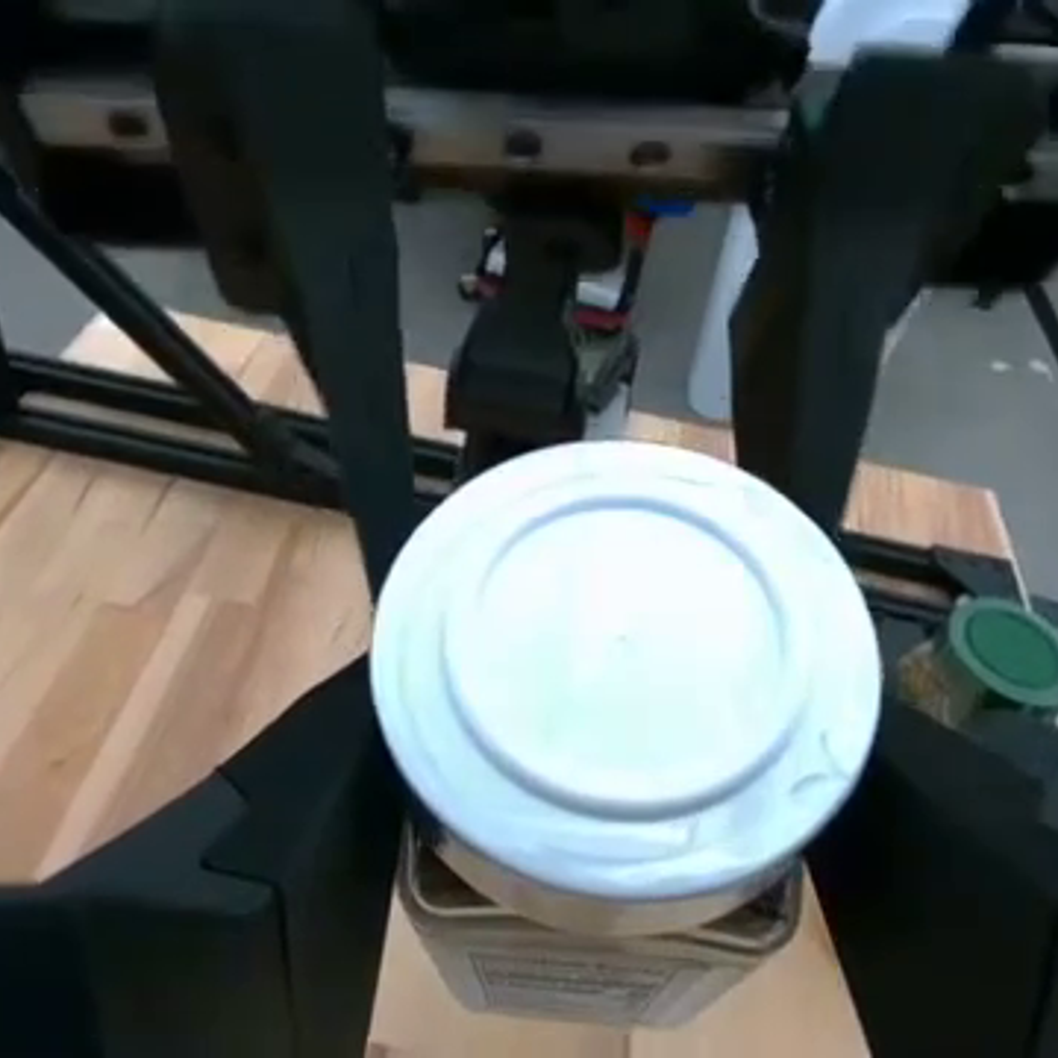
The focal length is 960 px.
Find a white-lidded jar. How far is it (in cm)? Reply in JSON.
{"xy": [630, 659], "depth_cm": 8.2}
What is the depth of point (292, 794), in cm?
7.1
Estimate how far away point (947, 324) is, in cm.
253.8
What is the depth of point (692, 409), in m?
2.041
